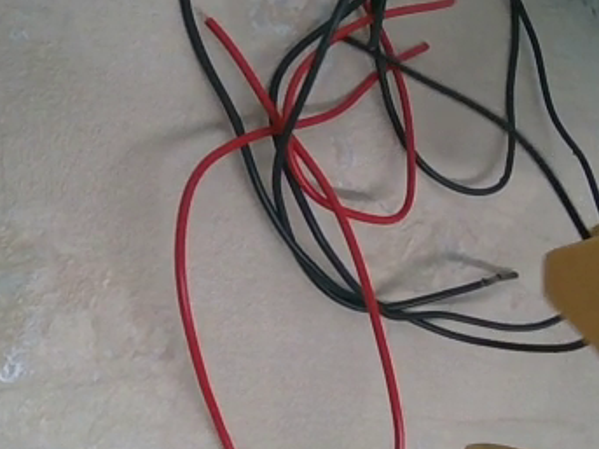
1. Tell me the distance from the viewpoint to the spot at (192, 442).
~22.5 cm.
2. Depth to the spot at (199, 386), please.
~22.5 cm.
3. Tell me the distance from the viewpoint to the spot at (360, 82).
~27.5 cm.
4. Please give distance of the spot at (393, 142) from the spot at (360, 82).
~2.9 cm.
